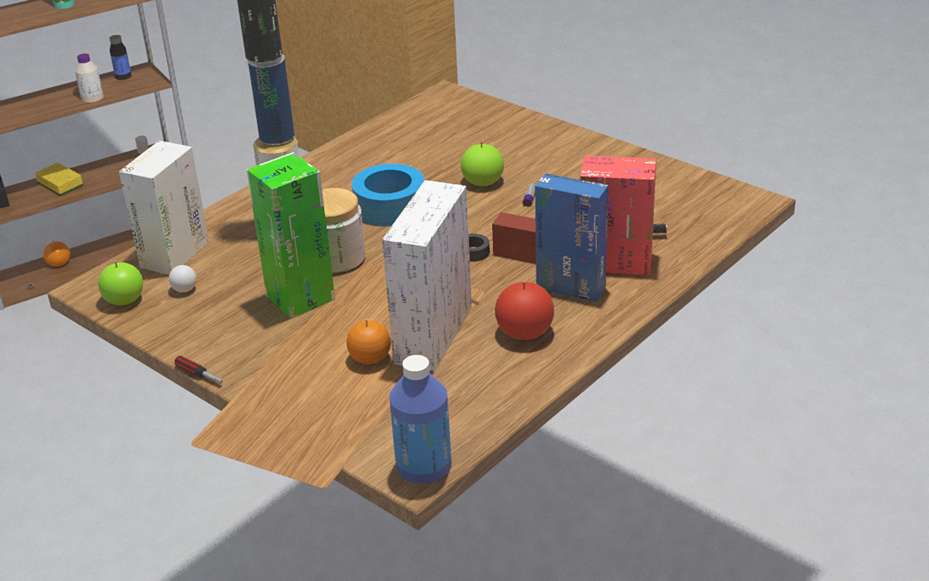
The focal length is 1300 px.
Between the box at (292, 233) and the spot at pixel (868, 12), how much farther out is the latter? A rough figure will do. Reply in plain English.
Looks like 3.0 m.

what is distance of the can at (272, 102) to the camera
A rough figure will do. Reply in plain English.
1.9 m.

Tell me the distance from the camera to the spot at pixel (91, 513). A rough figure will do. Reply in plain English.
About 2.8 m from the camera.

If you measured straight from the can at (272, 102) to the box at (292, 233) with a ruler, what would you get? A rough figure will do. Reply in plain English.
Looks like 0.2 m.

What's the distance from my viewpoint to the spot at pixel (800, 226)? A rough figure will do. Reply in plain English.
Close to 3.6 m.

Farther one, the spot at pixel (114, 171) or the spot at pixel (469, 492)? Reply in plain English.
That's the spot at pixel (114, 171).

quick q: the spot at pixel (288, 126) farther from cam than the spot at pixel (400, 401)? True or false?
True.

